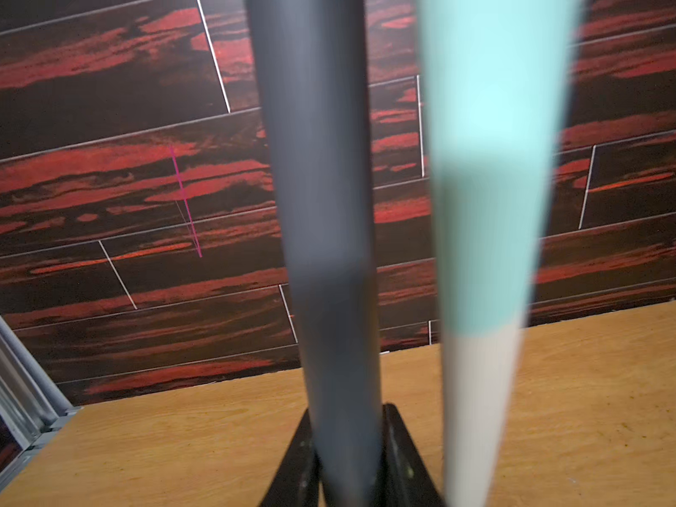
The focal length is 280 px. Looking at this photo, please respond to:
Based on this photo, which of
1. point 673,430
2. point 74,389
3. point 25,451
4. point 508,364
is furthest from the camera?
point 74,389

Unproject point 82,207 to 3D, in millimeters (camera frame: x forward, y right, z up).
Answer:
(387, -337, 57)

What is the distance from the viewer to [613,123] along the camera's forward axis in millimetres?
349

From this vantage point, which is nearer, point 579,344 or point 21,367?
point 579,344

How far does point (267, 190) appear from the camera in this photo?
0.379 meters

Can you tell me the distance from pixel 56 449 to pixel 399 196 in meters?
0.597

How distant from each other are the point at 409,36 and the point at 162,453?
1.872 feet

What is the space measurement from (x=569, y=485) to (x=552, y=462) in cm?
2.1

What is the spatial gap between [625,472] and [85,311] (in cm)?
69.6

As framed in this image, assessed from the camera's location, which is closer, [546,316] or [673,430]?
[673,430]

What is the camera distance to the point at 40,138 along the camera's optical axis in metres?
0.357

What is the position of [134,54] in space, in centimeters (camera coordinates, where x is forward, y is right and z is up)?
(32.4, -22.5, 20.6)

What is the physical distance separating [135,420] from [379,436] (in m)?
0.529

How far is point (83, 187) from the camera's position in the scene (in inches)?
14.86

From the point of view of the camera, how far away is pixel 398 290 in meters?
0.434

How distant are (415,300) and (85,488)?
1.601 ft

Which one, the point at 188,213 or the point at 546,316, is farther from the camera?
the point at 546,316

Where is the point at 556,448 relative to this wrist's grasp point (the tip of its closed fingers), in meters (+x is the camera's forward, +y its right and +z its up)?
(0.196, 0.228, -0.142)

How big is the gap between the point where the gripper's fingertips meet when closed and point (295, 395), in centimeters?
36.5

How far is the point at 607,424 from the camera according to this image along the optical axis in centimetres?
30.1

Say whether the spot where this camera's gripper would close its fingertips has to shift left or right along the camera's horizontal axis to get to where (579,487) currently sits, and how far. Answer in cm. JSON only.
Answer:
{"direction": "right", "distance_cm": 22.4}

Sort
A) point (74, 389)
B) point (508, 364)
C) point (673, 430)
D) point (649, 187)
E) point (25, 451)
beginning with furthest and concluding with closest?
point (74, 389)
point (25, 451)
point (649, 187)
point (673, 430)
point (508, 364)

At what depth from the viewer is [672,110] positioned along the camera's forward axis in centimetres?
34.4

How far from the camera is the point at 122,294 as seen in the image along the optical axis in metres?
0.435

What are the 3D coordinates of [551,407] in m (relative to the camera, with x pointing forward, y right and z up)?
(0.331, 0.256, -0.173)

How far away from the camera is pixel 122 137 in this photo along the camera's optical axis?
35.5 cm

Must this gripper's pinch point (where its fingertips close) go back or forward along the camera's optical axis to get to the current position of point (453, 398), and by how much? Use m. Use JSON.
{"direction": "back", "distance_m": 0.028}
